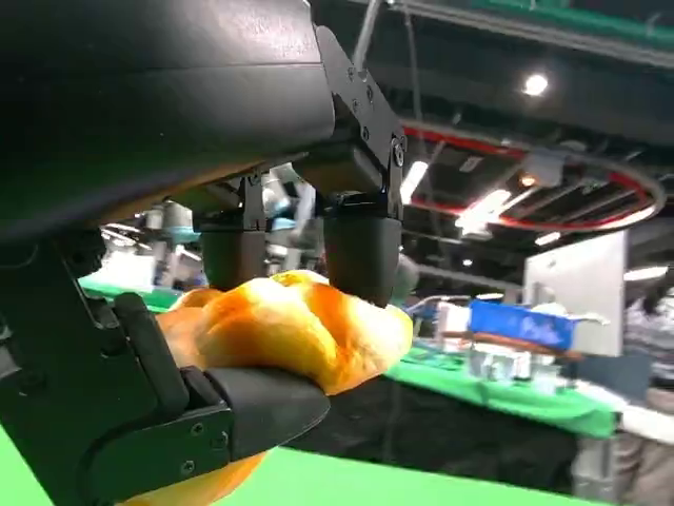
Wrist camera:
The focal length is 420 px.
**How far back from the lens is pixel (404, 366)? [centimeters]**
86.8 centimeters

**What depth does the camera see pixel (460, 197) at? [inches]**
186.6 inches

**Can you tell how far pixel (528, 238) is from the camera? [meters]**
4.824 meters

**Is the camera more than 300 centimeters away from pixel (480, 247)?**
Yes

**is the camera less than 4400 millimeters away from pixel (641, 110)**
Yes

